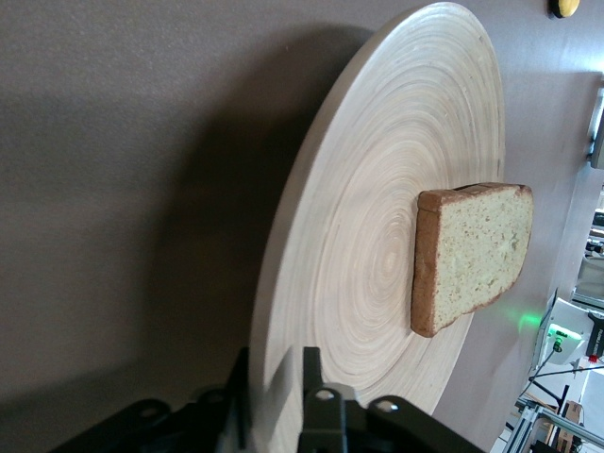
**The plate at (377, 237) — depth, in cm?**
22.1

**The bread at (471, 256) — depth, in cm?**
28.4

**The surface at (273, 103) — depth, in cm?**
16.7

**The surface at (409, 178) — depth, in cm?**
23.4

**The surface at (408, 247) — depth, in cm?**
25.9

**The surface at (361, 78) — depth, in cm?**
12.8

